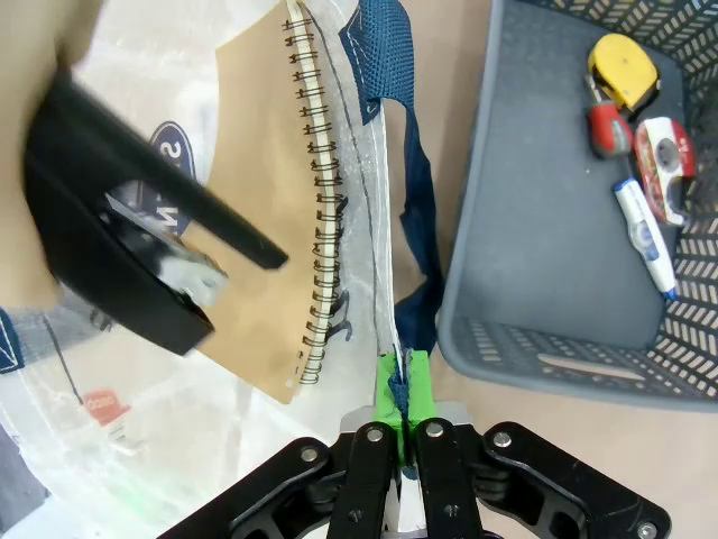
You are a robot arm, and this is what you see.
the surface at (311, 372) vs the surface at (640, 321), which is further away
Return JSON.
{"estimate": "surface at (640, 321)"}
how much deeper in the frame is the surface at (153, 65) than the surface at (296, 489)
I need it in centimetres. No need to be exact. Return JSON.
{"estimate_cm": 25}
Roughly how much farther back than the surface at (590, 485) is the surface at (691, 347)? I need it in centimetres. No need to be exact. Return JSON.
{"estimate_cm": 19}
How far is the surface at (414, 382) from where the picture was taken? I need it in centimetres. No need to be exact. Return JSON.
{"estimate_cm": 13}
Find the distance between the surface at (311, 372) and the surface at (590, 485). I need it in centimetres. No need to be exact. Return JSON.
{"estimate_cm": 18}
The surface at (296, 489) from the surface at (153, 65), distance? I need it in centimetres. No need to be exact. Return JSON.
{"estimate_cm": 41}
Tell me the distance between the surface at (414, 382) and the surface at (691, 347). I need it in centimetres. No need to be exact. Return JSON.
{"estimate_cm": 31}
